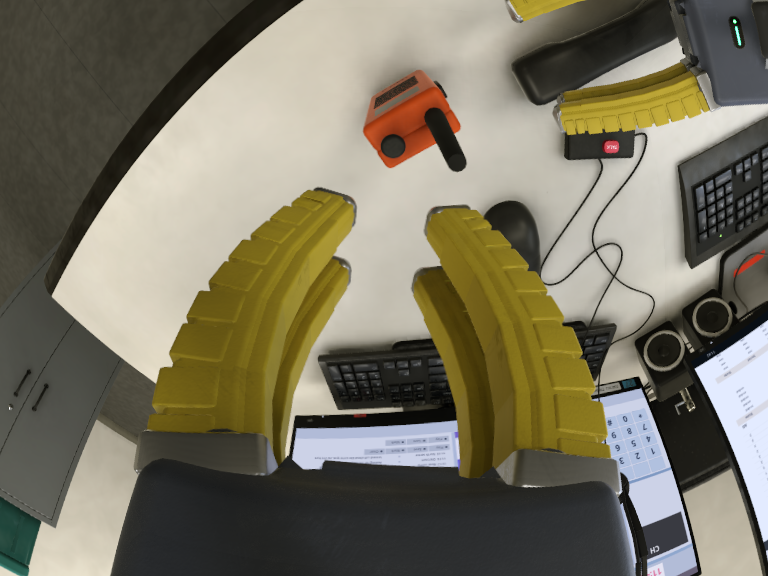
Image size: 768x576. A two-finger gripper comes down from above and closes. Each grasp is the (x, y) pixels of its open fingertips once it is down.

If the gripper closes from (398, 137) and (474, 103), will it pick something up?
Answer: Yes

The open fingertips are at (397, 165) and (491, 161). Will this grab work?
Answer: Yes

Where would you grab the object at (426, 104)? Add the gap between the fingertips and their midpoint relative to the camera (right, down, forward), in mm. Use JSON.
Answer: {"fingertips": [[402, 170], [495, 118]], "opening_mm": 53, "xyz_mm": [31, -69, 161]}

